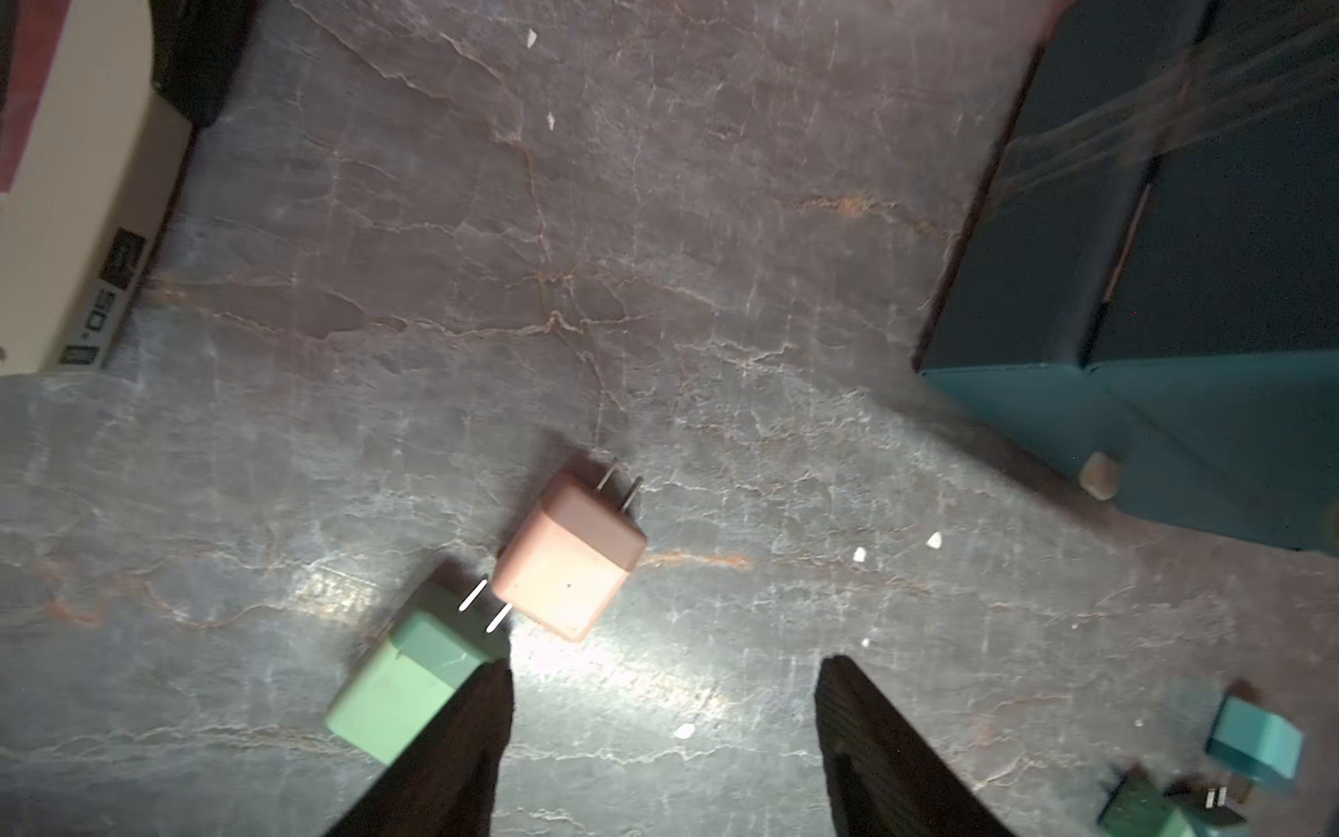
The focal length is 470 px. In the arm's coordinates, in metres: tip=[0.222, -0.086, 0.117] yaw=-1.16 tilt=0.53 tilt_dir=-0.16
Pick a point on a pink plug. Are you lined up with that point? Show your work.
Pink plug: pixel (572, 565)
Going straight down, the gripper lands at: (596, 553)
Error right in the picture ≈ -0.009 m
Error up in the picture ≈ -0.004 m
Picture right, in the arm's axes = (cos(yaw), sin(yaw)) = (cos(-1.16), sin(-1.16)) = (0.399, -0.917)
Picture up, in the arm's axes = (-sin(yaw), cos(yaw)) = (0.917, 0.399)
Move = error right × picture right + error up × picture up = -0.009 × (0.399, -0.917) + (-0.004) × (0.917, 0.399) = (-0.007, 0.007) m
Goal = tip + move = (0.222, -0.086) + (-0.007, 0.007) = (0.215, -0.079) m
Length of the move = √((-0.007)² + 0.007²) = 0.010 m
Lined up (within 0.02 m)? 0.010 < 0.02, so yes
